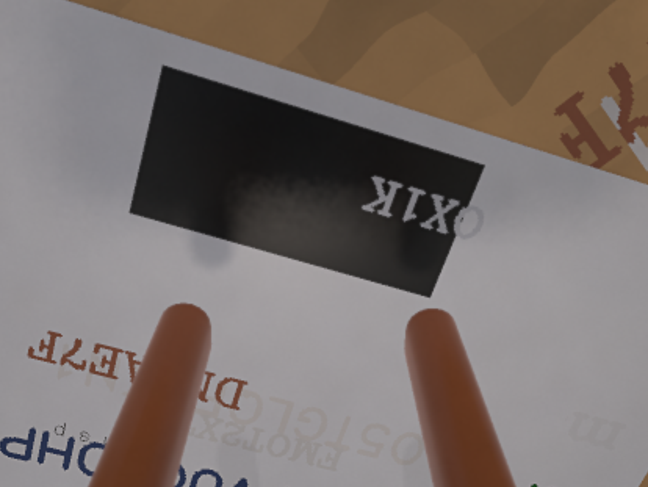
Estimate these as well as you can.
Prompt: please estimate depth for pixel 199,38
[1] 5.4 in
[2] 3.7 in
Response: 1

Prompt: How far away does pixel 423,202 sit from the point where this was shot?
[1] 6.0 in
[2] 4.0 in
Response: 1

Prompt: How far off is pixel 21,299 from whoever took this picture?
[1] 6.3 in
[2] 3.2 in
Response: 1

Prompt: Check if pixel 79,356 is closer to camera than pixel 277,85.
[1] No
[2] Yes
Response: 1

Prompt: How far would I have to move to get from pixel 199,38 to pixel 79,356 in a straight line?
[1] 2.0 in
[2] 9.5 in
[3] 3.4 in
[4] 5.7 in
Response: 3

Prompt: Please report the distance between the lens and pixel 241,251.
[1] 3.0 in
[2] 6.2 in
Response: 2

